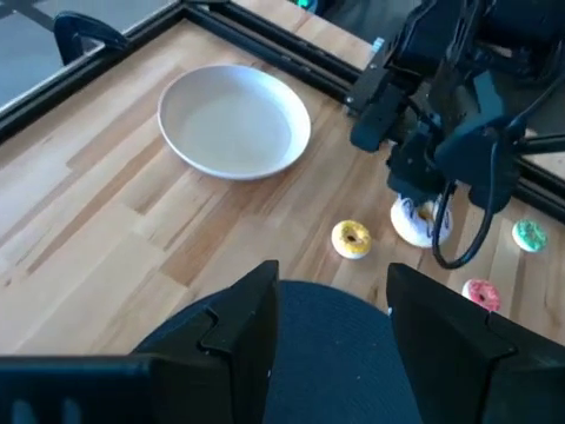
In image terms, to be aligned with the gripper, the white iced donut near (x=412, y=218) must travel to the left.
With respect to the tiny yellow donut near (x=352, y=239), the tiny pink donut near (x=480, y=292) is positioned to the right in the frame.
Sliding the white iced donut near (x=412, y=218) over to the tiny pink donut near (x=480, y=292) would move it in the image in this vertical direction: down.
